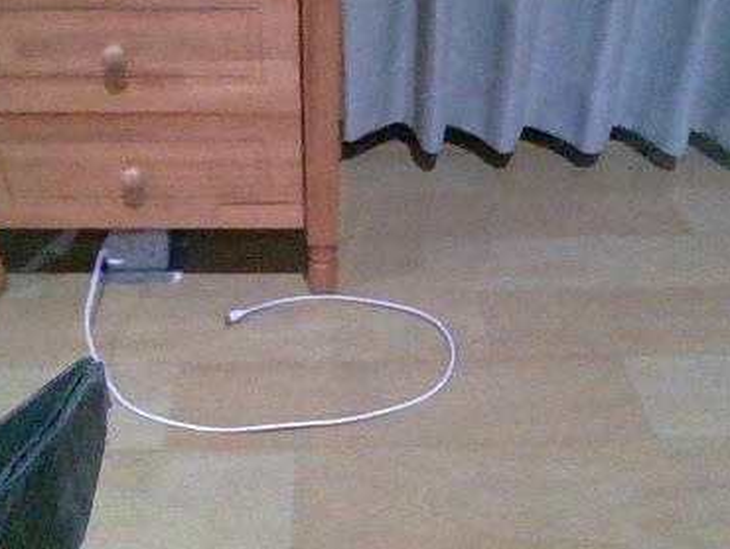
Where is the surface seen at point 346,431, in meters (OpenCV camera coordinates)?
(-0.020, 0.163, 0.836)

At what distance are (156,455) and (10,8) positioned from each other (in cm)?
47.9

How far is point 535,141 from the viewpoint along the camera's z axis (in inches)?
53.65

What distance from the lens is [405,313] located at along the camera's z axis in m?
0.99

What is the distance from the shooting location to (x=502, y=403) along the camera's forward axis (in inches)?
34.47

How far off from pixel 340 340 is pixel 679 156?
66.4cm

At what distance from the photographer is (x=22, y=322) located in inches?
37.54

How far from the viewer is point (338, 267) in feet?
3.28

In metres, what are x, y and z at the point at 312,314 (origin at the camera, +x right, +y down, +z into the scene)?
(-0.065, 0.049, 0.980)

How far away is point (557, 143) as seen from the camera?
1368 mm

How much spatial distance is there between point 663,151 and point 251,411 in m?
0.71

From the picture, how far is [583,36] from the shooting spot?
1041mm

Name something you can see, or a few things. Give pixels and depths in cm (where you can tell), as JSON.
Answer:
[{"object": "thin white cable", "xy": [308, 423]}, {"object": "pale wooden plank floor", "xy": [614, 518], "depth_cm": 75.2}]

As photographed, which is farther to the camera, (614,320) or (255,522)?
(614,320)

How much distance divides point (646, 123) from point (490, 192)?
25.2 centimetres

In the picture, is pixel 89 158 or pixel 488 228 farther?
pixel 488 228

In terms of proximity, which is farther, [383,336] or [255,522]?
[383,336]

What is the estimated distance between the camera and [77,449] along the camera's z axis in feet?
0.30
